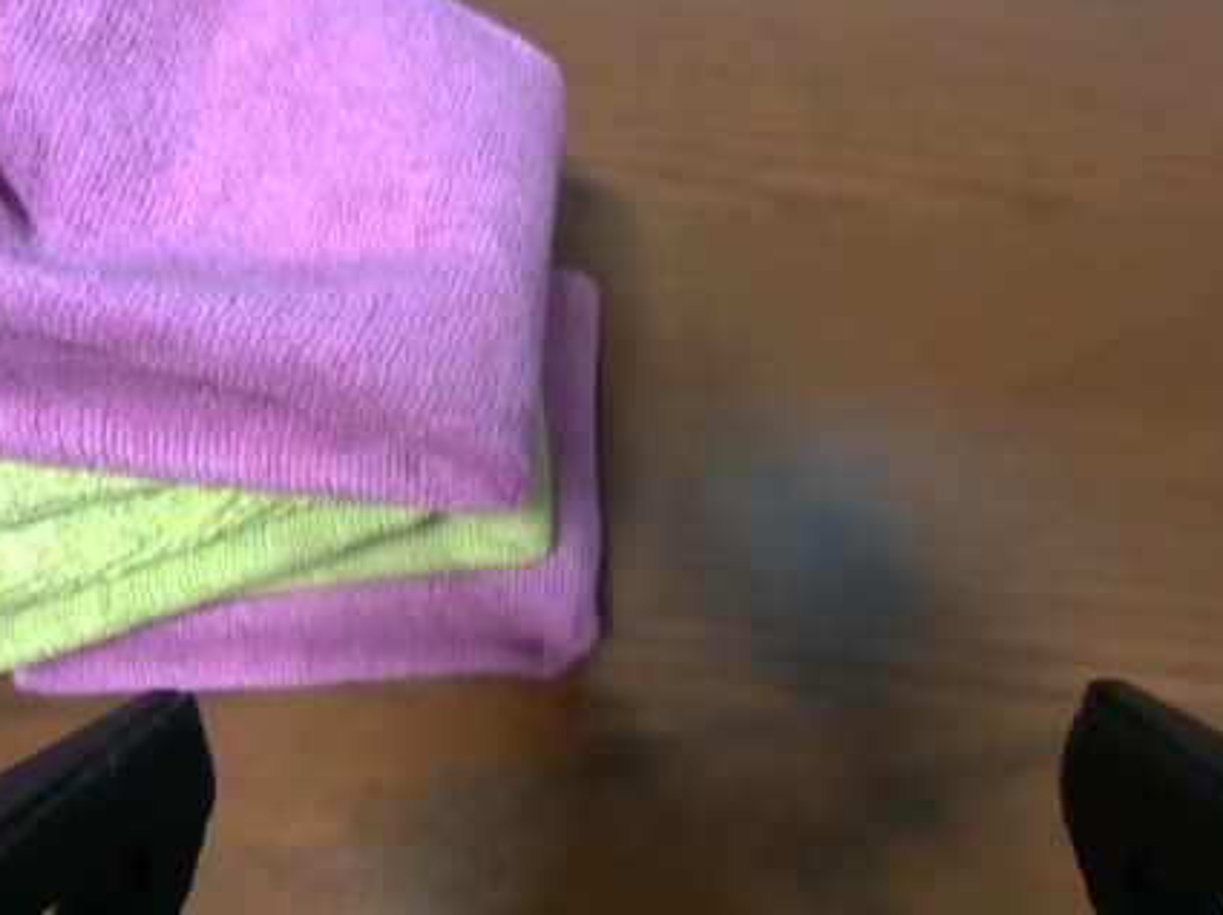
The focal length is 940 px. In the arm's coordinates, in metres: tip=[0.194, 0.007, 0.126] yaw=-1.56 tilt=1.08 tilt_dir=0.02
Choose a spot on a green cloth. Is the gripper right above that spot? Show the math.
Green cloth: at (21, 556)
Spot straight below the gripper: (613, 911)
Offset right in the picture ~ -0.125 m
Offset up in the picture ~ 0.057 m
Picture right, in the arm's axes = (cos(yaw), sin(yaw)) = (cos(-1.56), sin(-1.56)) = (0.011, -1.000)
Picture up, in the arm's axes = (-sin(yaw), cos(yaw)) = (1.000, 0.011)
Move = offset right * picture right + offset up * picture up = -0.125 * (0.011, -1.000) + 0.057 * (1.000, 0.011) = (0.056, 0.126) m
Target = tip + move = (0.194, 0.007) + (0.056, 0.126) = (0.250, 0.133) m
Distance to move = sqrt(0.056**2 + 0.126**2) = 0.138 m
Lined up (within 0.02 m)? 0.138 >= 0.02, so no
